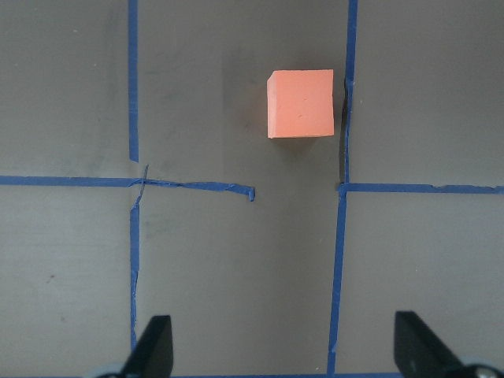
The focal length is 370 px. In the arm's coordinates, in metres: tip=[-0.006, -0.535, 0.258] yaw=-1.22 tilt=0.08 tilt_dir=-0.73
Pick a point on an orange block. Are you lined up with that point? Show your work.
Orange block: pixel (300, 94)
Spot straight below the gripper: (250, 225)
Offset right in the image ≈ 0.048 m
Offset up in the image ≈ 0.136 m
Image right, in the arm's axes = (cos(yaw), sin(yaw)) = (cos(-1.22), sin(-1.22)) = (0.344, -0.939)
Image up, in the arm's axes = (-sin(yaw), cos(yaw)) = (0.939, 0.344)
Move = offset right × image right + offset up × image up = 0.048 × (0.344, -0.939) + 0.136 × (0.939, 0.344) = (0.144, 0.002) m
Goal = tip + move = (-0.006, -0.535) + (0.144, 0.002) = (0.138, -0.533) m
Length of the move = √(0.144² + 0.002²) = 0.144 m
Lined up (within 0.02 m)? 0.144 ≥ 0.02, so no
